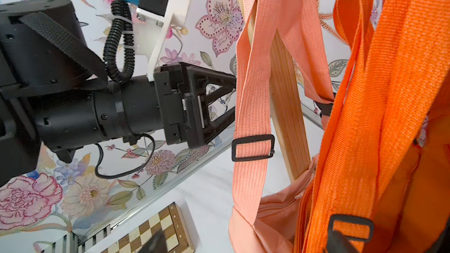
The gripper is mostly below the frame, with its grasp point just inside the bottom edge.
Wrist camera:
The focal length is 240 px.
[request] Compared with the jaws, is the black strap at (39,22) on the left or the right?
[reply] left
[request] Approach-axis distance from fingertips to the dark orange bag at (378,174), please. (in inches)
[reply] 2.8 inches
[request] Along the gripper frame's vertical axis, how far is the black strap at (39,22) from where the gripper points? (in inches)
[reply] 2.6 inches up
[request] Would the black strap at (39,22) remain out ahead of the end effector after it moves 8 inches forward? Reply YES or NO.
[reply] NO
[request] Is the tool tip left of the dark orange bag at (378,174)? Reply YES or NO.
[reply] YES
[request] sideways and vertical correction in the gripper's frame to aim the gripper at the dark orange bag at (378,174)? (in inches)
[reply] 3.7 inches right and 1.0 inches down
